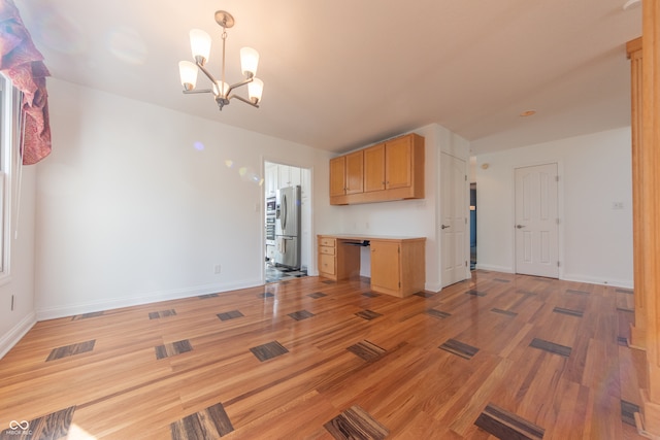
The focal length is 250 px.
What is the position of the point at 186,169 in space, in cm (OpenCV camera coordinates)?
(-195, -69, 338)

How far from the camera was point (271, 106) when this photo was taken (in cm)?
313

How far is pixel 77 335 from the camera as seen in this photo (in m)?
2.21

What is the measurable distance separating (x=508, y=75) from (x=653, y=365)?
2506mm

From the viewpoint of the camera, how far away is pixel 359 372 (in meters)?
1.68

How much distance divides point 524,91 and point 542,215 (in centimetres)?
291

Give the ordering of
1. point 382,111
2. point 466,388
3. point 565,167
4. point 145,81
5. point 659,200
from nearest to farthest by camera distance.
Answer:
point 659,200 → point 466,388 → point 145,81 → point 382,111 → point 565,167

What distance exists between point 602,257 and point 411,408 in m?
4.79

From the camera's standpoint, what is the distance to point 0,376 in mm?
1604

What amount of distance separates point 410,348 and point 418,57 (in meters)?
2.50

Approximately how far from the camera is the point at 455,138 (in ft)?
13.6

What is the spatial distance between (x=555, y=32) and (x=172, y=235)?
4375 mm

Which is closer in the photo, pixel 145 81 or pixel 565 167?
pixel 145 81

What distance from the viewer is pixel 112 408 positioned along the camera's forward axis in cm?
135

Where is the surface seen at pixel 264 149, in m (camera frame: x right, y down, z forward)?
(-1.08, -1.15, 4.10)

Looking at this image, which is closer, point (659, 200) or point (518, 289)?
point (659, 200)

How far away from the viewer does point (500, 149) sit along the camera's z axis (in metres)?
5.09

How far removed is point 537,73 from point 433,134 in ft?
4.43

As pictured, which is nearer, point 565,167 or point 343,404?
point 343,404

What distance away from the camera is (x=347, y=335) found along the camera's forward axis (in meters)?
2.23

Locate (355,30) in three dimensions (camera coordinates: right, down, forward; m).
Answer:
(0.19, -1.45, 1.90)

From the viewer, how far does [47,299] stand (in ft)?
8.38

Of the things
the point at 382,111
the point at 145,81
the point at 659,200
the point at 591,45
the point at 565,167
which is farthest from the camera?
the point at 565,167
